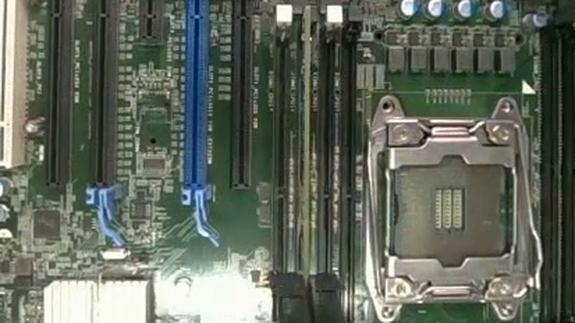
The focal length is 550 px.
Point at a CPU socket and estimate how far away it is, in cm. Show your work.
Position in the image: (451, 234)
Edges: (449, 118), (454, 301)
Apparent size = sqrt((454 - 449)^2 + (301 - 118)^2) = 183 px
True size: about 8.3 cm
Distance = focal length * true size / apparent size = 550 * 8.3 / 183 = 24.9 cm
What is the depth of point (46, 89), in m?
0.246
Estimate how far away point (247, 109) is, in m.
0.249
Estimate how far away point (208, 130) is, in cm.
24.9
